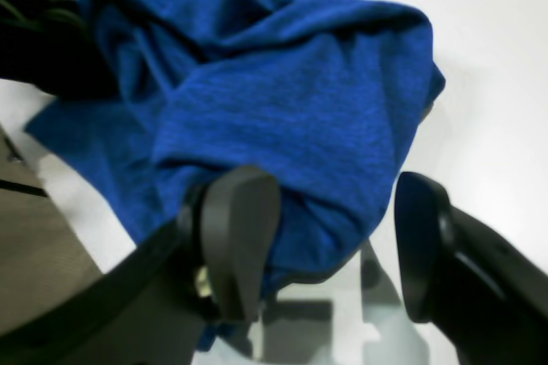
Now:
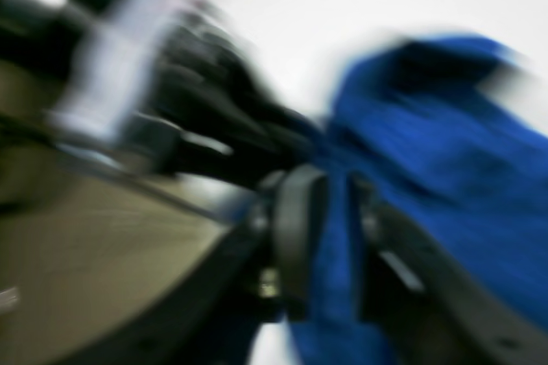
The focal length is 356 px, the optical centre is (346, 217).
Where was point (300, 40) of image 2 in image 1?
out of view
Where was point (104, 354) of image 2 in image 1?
on the gripper
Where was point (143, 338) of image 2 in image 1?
on the gripper
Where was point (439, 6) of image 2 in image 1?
out of view
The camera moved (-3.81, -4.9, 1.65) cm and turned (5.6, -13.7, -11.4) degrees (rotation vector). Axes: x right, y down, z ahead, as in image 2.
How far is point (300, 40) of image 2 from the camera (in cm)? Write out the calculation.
Match in image 1: out of view, so can't triangulate
Estimated depth: about 26.4 cm
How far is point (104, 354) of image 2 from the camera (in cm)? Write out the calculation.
Match in image 1: it moves with the camera, so can't triangulate
Estimated depth: about 5.2 cm
